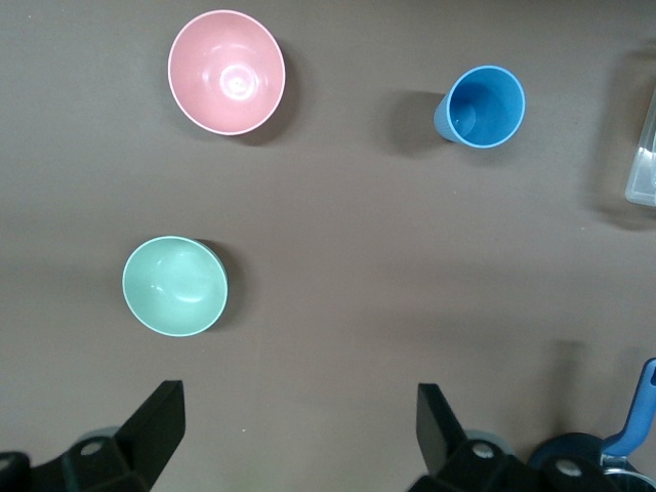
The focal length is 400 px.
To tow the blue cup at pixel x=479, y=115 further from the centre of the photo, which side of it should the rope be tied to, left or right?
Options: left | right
right
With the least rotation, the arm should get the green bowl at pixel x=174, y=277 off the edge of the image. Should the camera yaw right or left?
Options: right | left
right
